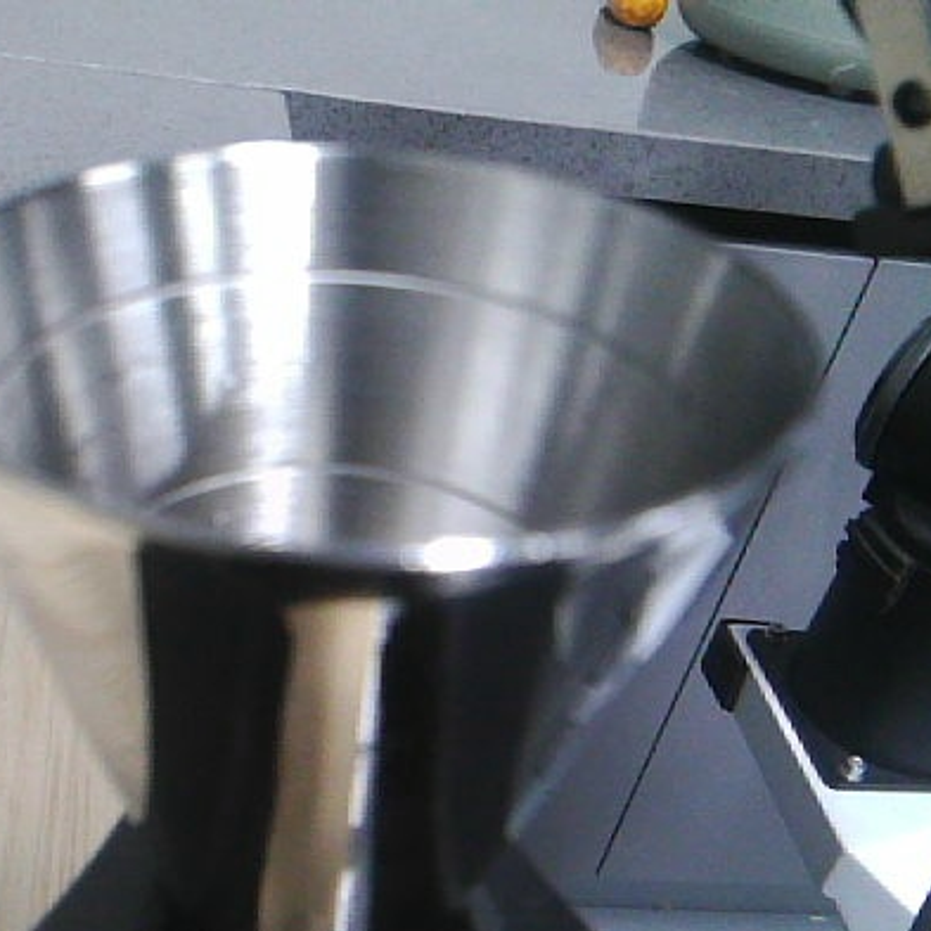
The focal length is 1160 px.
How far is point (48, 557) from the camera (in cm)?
5.9
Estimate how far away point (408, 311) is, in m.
0.111
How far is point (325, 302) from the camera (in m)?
0.111
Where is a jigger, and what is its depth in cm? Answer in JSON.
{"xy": [344, 456], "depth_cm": 11.9}
